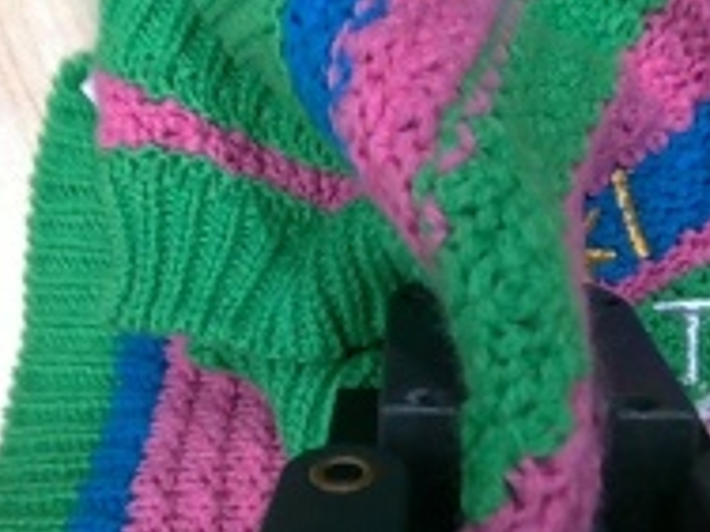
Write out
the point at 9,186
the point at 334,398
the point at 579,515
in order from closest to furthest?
the point at 579,515
the point at 334,398
the point at 9,186

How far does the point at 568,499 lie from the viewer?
0.219 feet

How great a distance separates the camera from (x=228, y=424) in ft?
0.33

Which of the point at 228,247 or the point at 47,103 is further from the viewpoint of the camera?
the point at 47,103

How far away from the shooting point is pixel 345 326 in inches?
4.01

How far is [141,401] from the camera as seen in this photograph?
0.339ft

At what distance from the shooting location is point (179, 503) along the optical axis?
0.10 meters

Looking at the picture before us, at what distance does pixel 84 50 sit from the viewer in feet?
0.47

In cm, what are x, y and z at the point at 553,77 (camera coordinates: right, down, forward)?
(2.5, -2.4, 10.1)

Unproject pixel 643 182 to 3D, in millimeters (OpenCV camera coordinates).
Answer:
(38, -11, 106)

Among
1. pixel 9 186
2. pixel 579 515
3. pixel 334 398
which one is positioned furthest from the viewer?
pixel 9 186

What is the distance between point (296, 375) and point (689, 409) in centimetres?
4.7

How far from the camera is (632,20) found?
0.358ft

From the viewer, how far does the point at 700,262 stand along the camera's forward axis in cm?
10.2

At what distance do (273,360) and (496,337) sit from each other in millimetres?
39

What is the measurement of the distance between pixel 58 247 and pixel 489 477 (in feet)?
0.24

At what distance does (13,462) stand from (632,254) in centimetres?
8.2

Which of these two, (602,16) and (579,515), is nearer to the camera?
(579,515)

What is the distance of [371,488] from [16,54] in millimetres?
109

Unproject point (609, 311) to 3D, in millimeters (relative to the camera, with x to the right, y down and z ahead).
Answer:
(30, 5, 94)

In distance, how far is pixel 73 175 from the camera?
11.7 centimetres

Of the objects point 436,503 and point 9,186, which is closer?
point 436,503

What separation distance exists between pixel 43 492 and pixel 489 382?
6.1 centimetres
